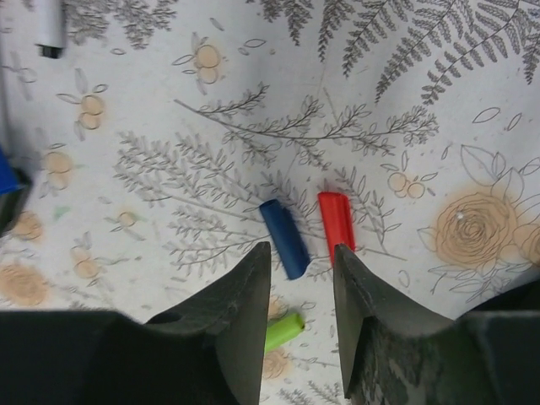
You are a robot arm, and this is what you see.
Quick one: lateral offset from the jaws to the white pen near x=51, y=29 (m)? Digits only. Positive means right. -0.107
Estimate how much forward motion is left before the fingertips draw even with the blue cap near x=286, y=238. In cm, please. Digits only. 2.1
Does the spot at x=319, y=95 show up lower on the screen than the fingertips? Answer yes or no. no
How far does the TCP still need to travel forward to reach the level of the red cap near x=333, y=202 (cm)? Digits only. 3.0
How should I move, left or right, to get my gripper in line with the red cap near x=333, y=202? right
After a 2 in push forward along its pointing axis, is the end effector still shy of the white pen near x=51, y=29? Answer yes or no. yes
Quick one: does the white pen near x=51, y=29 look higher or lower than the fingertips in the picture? higher
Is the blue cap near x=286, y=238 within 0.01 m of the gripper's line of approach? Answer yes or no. no
